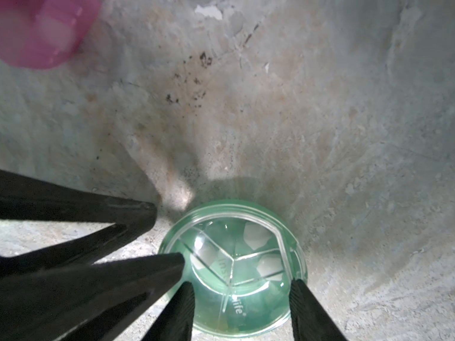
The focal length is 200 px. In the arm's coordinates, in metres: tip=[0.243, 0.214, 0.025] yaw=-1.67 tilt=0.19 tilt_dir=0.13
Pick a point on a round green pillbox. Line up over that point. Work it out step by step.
Round green pillbox: at (234, 247)
Spot straight below the gripper: (237, 265)
Error right in the image ≈ -0.002 m
Error up in the image ≈ 0.010 m
Image right, in the arm's axes = (cos(yaw), sin(yaw)) = (cos(-1.67), sin(-1.67)) = (-0.099, -0.995)
Image up, in the arm's axes = (-sin(yaw), cos(yaw)) = (0.995, -0.099)
Move = error right × image right + error up × image up = -0.002 × (-0.099, -0.995) + 0.010 × (0.995, -0.099) = (0.010, 0.001) m
Target = tip + move = (0.243, 0.214) + (0.010, 0.001) = (0.253, 0.215) m
Distance to move = √(0.010² + 0.001²) = 0.010 m
Lined up already (within 0.02 m)? 0.010 < 0.02, so yes
